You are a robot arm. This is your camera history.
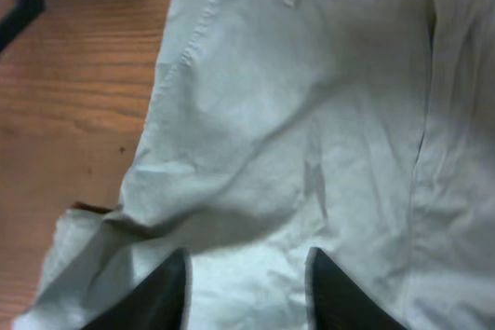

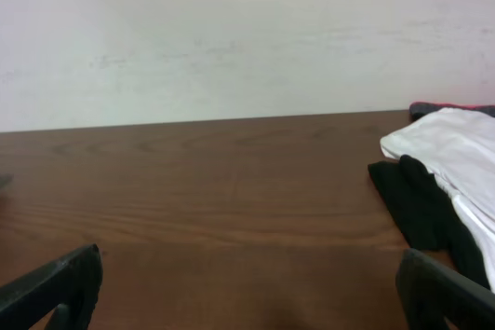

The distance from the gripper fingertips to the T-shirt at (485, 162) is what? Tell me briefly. About 395 millimeters.
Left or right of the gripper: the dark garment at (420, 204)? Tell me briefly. Right, as far as I can tell.
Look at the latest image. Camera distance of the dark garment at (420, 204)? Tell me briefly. 323 millimeters or so.
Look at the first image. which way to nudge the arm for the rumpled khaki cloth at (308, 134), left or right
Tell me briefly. Right, judging by the image.
